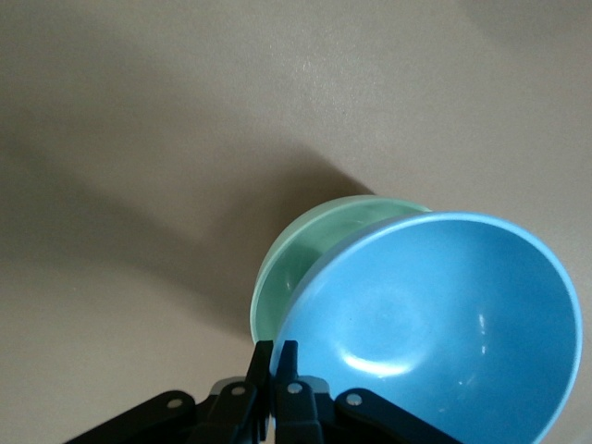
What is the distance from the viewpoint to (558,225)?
0.291 m

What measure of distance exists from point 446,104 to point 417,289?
0.424 ft

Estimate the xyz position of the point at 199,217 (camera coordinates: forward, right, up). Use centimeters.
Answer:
(22.4, -6.2, 0.5)

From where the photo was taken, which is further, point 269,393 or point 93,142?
point 93,142

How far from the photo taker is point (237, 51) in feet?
0.635

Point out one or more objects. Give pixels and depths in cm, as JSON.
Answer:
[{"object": "green bowl", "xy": [296, 268], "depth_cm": 20.0}, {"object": "blue bowl", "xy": [436, 333], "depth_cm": 17.6}]

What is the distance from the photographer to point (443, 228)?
6.12 inches

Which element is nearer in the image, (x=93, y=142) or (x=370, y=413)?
(x=370, y=413)

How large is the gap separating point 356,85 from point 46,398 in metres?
0.295

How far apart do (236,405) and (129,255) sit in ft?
0.488

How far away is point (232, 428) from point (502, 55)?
25.7cm

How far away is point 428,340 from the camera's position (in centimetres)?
17.8

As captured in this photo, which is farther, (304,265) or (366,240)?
(304,265)

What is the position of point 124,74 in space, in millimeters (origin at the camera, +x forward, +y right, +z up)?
(186, -91, 79)

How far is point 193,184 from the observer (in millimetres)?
215

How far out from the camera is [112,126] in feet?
0.636

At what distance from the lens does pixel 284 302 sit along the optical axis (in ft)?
0.661

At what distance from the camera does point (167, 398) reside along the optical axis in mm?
110
